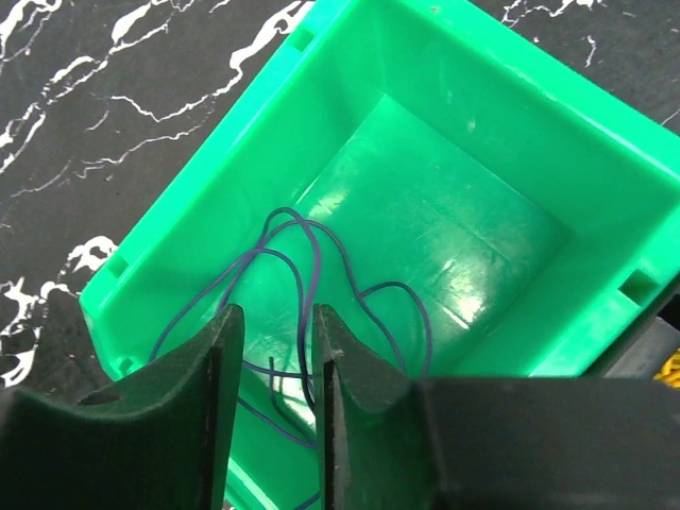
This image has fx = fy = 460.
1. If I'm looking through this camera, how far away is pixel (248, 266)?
roughly 209 millimetres
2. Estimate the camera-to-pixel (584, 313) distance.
roughly 118 millimetres
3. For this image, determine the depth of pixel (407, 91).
roughly 187 millimetres
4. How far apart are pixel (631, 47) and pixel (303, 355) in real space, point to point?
roughly 187 millimetres
